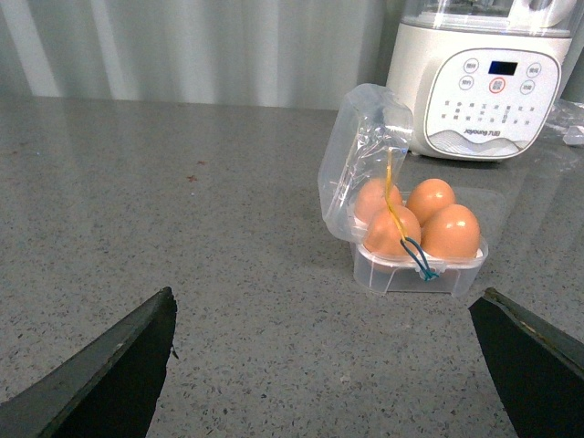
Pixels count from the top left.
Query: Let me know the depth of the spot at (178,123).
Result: 24.8 in
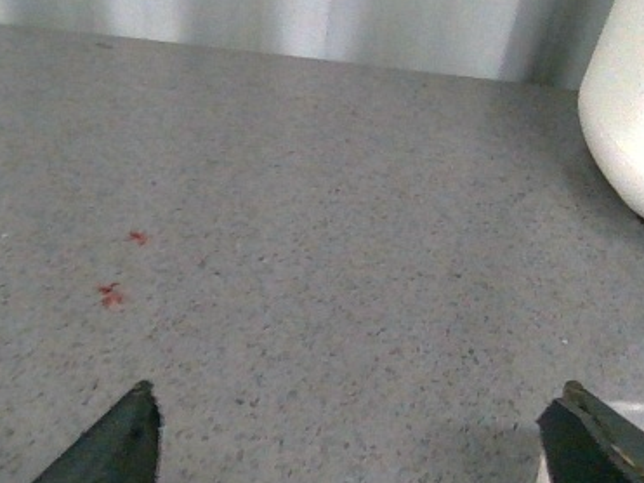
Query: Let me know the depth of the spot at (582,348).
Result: 12.8 in
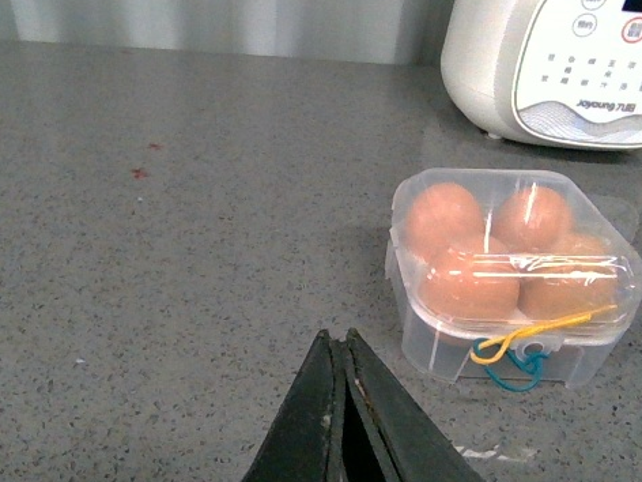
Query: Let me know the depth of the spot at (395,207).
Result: 10.6 in
